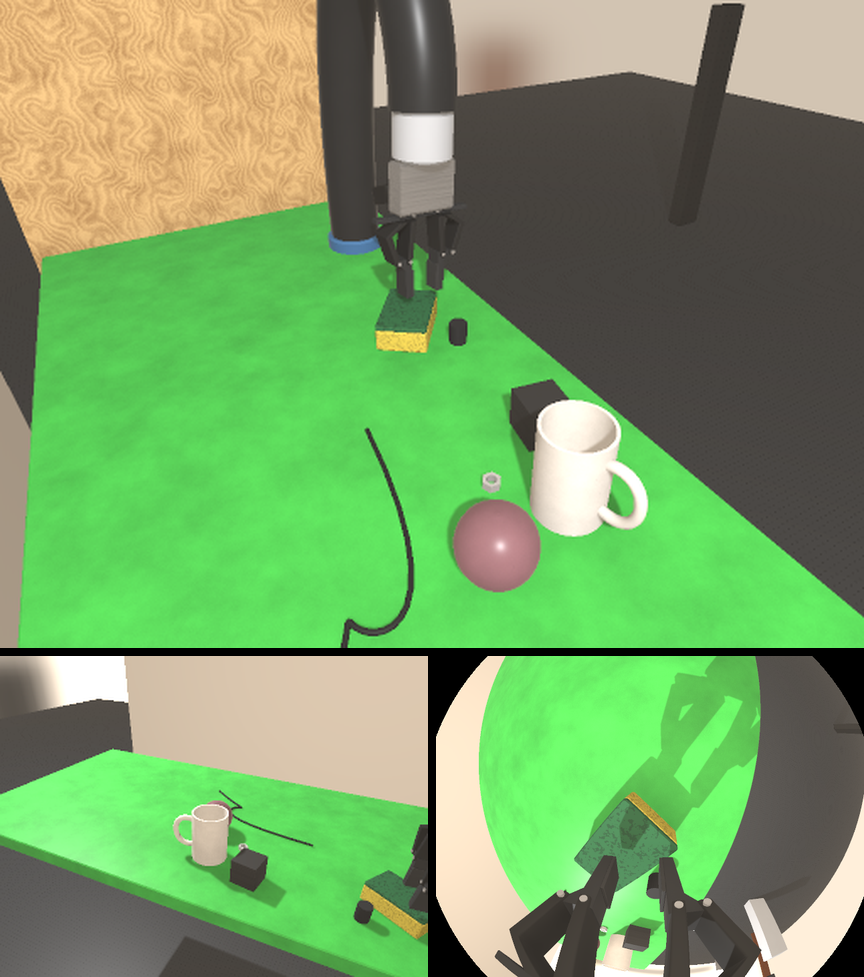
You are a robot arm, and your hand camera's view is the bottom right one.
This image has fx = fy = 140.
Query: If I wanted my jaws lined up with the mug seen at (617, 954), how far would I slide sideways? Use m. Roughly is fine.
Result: 0.06 m to the left
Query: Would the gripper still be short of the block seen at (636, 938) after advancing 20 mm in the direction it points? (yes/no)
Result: Yes
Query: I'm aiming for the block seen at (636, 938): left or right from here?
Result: Left
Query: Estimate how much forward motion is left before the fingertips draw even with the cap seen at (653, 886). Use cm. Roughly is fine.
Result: Roughly 3 cm
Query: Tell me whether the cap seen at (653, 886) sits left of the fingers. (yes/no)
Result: No
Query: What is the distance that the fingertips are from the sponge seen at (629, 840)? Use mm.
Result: Roughly 25 mm
